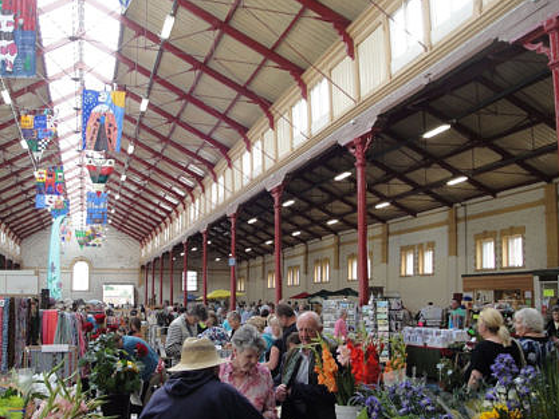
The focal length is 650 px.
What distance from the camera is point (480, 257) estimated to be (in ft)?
79.7

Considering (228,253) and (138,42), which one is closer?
(138,42)

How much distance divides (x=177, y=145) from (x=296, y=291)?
1322 cm

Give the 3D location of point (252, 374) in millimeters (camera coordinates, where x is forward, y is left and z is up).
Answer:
(4688, 194, -1188)

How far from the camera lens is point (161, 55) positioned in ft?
71.8

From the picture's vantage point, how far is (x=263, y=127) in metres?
23.6

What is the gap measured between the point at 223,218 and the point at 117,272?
3534cm

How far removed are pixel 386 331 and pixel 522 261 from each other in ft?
37.8

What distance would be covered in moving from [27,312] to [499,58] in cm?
896

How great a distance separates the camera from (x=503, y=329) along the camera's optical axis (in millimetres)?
5182

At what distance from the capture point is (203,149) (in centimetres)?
3070

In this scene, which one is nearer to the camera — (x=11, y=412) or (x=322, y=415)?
(x=11, y=412)

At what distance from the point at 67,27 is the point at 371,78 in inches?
474

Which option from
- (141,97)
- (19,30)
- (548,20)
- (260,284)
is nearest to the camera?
(548,20)

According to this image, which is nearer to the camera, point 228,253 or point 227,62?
point 227,62

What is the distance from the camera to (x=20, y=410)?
8.95ft

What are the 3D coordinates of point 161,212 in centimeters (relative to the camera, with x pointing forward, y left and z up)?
(4751, 867, -20)

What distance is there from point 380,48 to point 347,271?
798 inches

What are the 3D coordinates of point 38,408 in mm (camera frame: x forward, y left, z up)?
(2971, 1111, -920)

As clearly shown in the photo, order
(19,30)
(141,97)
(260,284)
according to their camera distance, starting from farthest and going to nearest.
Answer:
(260,284) → (141,97) → (19,30)

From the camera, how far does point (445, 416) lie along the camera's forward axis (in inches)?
109

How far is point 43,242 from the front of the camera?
6054 cm

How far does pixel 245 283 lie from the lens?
4982 cm
